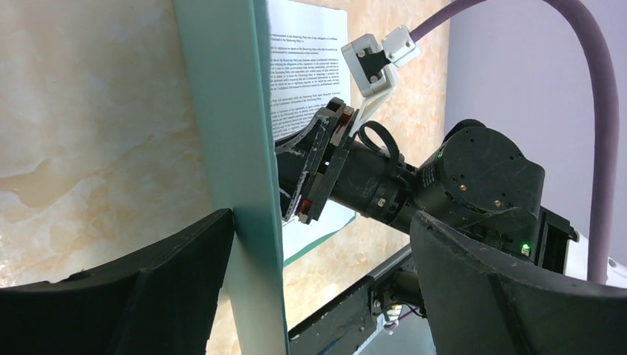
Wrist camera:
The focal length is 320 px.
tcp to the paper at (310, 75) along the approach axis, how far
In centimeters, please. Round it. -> Roughly 27 centimeters
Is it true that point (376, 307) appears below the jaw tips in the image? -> Yes
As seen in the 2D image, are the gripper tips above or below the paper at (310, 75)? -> Below
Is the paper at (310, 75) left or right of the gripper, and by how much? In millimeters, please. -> Left 11 millimeters
